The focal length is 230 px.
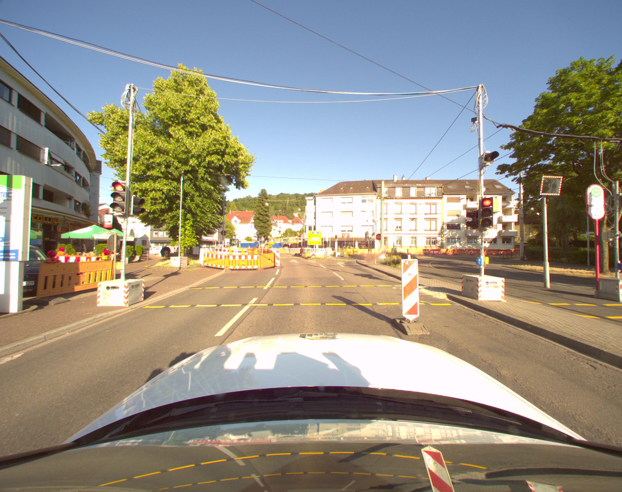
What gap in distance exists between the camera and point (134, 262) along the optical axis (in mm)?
19260

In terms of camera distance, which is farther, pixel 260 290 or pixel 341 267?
pixel 341 267

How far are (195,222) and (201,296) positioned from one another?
1142 cm

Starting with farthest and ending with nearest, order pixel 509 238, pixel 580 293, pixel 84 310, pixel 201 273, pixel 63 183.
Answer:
pixel 509 238 → pixel 63 183 → pixel 201 273 → pixel 580 293 → pixel 84 310

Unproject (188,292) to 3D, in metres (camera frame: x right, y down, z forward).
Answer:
(-4.37, 1.63, 8.01)

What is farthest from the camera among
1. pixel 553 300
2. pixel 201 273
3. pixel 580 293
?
pixel 201 273

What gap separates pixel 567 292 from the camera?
8.40 meters

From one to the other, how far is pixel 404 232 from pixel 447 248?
29.5 ft

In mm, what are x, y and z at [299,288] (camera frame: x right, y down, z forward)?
(-575, 1581, 8539)

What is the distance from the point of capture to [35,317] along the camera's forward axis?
4.94 meters

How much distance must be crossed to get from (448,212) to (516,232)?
1290 cm

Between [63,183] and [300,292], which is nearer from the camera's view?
[300,292]

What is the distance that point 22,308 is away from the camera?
5.26m

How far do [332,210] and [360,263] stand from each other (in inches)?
1201

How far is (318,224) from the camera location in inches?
1966

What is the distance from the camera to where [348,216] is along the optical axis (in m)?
48.9

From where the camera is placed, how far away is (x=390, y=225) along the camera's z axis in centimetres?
4737

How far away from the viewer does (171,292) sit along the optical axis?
8164 mm

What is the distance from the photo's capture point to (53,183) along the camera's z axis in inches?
709

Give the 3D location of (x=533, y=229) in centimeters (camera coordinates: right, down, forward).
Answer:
(5013, -337, 5352)

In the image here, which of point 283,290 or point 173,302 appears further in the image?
point 283,290

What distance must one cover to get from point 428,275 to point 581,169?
1118 centimetres

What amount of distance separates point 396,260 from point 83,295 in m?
16.7
